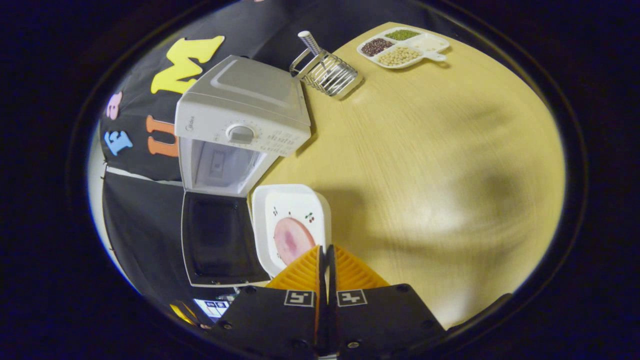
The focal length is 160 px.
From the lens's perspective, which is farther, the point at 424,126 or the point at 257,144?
the point at 257,144

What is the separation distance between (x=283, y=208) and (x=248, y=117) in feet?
0.522

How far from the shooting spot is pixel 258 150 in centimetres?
26.8

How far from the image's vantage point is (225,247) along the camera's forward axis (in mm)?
369

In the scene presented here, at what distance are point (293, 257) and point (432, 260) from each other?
167 millimetres

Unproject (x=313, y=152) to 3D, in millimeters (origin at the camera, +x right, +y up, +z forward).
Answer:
(-15, 65, 293)

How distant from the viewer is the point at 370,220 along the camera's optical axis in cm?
19.1

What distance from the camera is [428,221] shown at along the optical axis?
13.7 cm

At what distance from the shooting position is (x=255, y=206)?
24.5cm

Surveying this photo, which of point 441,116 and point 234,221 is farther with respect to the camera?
point 234,221

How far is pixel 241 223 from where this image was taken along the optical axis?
0.454 m

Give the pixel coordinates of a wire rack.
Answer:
(330, 75)

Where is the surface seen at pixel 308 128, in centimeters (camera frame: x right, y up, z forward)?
(-2.3, 11.3, 27.4)

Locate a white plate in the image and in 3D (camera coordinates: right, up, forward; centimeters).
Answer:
(290, 205), at (-4.1, -3.2, 20.4)

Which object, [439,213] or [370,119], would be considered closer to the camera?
[439,213]

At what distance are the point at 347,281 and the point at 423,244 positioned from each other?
0.107 m

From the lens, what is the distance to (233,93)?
184 millimetres

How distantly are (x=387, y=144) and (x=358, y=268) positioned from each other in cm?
16.4

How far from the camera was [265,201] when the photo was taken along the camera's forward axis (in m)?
0.251
